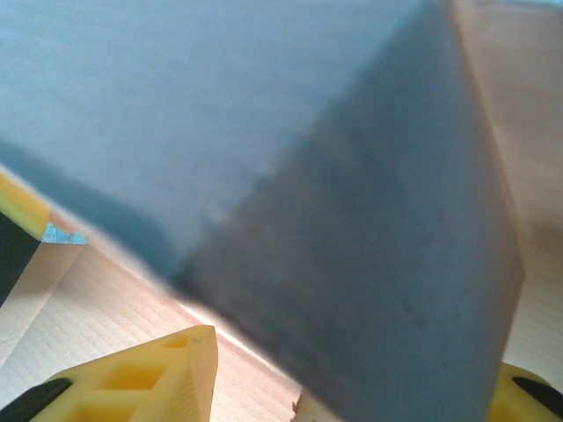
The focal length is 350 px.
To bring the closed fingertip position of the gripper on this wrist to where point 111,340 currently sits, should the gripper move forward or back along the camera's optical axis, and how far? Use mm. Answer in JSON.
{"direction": "forward", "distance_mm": 171}

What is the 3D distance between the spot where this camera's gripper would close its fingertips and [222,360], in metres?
0.147

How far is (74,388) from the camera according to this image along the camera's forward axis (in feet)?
0.201

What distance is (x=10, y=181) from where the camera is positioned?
0.119 m

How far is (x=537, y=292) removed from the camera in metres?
0.159

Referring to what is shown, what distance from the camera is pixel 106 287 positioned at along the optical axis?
272 mm

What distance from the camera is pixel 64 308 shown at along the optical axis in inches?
11.39

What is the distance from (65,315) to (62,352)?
3.0 cm

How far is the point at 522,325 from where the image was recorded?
16.1cm

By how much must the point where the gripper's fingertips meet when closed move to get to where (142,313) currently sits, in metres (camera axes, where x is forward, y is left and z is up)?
(0.160, 0.105, -0.039)

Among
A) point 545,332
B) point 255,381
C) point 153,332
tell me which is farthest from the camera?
point 153,332

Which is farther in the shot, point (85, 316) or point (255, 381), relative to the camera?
point (85, 316)

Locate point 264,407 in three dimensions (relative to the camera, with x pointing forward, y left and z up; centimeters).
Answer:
(20.9, 1.1, -11.8)

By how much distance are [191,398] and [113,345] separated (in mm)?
229

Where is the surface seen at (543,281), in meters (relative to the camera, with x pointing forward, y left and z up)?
(0.159, -0.121, -0.031)

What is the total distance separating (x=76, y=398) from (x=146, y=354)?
0.016 m

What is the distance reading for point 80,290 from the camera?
28.3 cm

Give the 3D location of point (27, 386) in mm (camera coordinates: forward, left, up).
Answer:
(298, 223, -150)

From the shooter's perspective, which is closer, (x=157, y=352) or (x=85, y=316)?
(x=157, y=352)

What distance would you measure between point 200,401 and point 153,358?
16mm

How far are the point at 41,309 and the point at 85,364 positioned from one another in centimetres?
29.4

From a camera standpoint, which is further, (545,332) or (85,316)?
(85,316)

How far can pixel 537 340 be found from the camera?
0.158 metres

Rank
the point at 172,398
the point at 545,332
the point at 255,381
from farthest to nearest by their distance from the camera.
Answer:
the point at 255,381, the point at 545,332, the point at 172,398

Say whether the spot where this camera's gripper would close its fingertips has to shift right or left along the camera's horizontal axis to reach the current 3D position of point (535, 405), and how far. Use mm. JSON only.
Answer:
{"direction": "right", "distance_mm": 39}

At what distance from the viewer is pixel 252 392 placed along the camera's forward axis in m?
0.212

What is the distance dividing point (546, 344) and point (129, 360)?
7.00 inches
